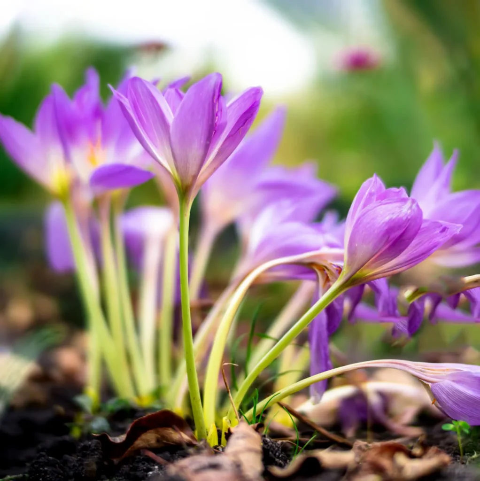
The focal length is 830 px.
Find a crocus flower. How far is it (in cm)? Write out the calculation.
Position in the image: (188, 127)
Edges: (125, 115), (244, 134)
Span in pixels = √((244 − 125)² + (134 − 115)²) = 121 px
True span ≈ 5.2 cm
Distance from the camera = focal length × true span ÷ span in pixels = 830 × 5.2 ÷ 121 = 35.7 cm
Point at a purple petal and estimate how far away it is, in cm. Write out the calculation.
Position in the image: (195, 127)
Edges: (181, 184), (207, 75)
Span in pixels = √((207 − 181)² + (184 − 75)²) = 112 px
True span ≈ 4.7 cm
Distance from the camera = focal length × true span ÷ span in pixels = 830 × 4.7 ÷ 112 = 34.8 cm
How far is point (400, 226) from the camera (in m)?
0.345
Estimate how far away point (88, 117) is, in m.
0.467
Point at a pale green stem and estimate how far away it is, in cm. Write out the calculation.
Position in the image: (188, 324)
Edges: (179, 195), (198, 438)
Span in pixels = √((198 − 179)² + (438 − 195)²) = 244 px
True span ≈ 10.7 cm
Distance from the camera = focal length × true span ÷ span in pixels = 830 × 10.7 ÷ 244 = 36.4 cm
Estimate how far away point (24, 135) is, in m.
0.471
